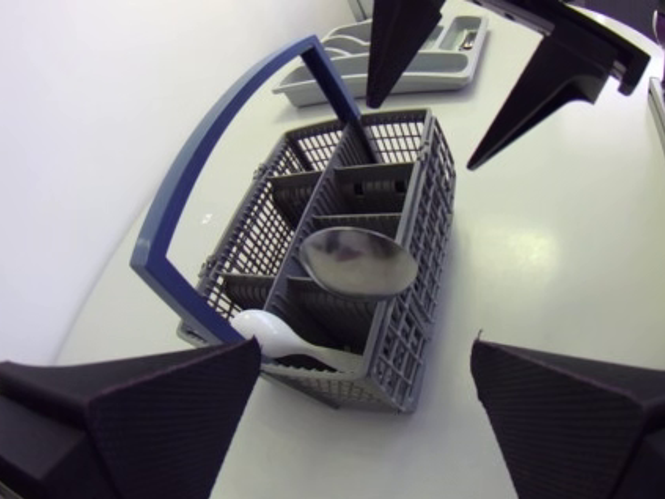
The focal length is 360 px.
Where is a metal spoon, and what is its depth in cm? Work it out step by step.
Location: (352, 258)
Opposite edges: (299, 249), (415, 278)
Size in pixels = sqrt((415 - 299)^2 + (278 - 249)^2) = 120 px
Real size ≈ 4.7 cm
Depth = focal length * real size / size in pixels = 360 * 4.7 / 120 = 14.1 cm
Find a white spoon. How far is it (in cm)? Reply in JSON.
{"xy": [258, 323], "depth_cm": 19.7}
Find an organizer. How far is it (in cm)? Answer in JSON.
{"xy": [356, 170], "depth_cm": 27.1}
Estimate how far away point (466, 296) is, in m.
0.296
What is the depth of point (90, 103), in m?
0.507
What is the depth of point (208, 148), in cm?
15.6
